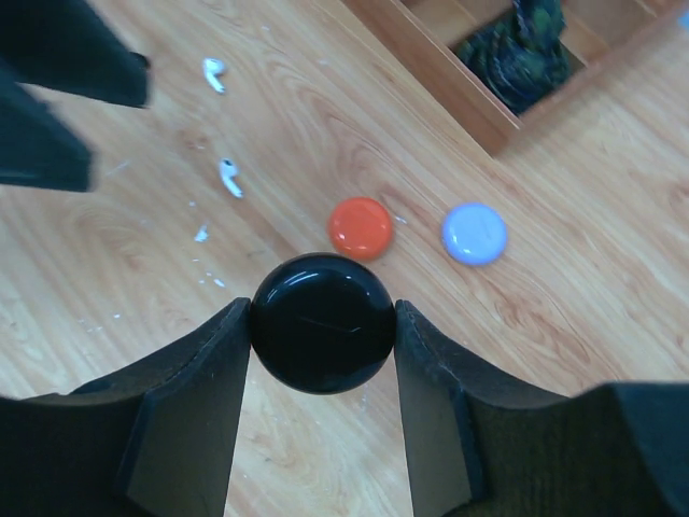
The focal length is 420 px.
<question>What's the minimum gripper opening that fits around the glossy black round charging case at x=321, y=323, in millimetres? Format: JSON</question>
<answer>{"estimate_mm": 47}</answer>
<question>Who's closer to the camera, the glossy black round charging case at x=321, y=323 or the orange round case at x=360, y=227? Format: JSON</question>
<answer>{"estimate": "glossy black round charging case"}</answer>
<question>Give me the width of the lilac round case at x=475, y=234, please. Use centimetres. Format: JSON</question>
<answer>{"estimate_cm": 5.0}</answer>
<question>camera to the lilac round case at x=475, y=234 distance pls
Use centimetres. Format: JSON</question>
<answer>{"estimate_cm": 32.0}</answer>
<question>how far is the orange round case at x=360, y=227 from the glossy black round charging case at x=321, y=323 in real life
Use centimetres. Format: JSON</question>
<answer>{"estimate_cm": 19.1}</answer>
